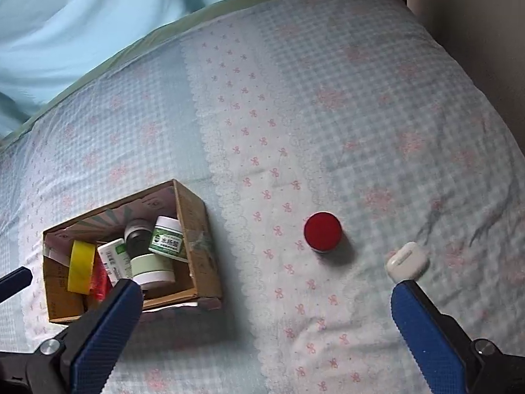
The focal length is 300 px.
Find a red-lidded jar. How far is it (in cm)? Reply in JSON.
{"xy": [323, 231], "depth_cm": 38.4}
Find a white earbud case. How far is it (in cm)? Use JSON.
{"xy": [407, 260], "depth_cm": 35.9}
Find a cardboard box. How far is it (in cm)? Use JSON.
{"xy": [206, 255], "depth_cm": 41.5}
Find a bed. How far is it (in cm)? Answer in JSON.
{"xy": [361, 109], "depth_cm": 45.7}
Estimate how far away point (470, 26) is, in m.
0.485
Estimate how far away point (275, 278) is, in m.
0.417
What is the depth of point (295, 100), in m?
0.495
